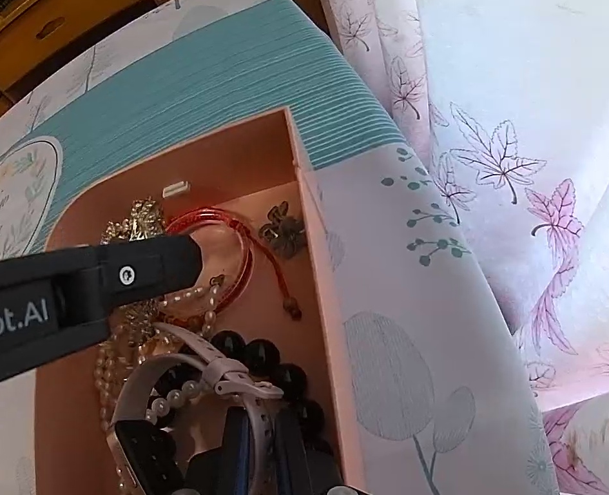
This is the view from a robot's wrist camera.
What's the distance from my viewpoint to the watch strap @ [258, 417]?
approximately 0.110 m
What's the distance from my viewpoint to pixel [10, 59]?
approximately 0.738 m
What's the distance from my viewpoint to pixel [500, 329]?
approximately 0.146 m
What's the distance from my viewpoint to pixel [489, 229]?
approximately 0.416 m
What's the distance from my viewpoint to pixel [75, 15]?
approximately 0.718 m
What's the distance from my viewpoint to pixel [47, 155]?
approximately 0.309 m
